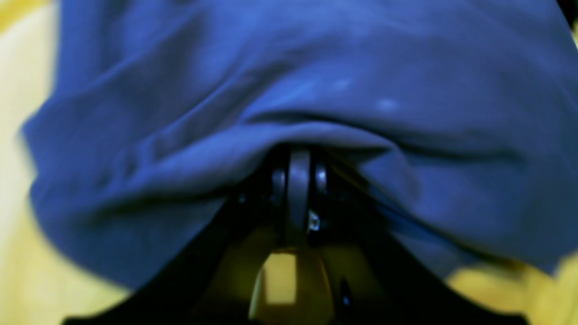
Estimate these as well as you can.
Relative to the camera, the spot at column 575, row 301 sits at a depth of 10.1cm.
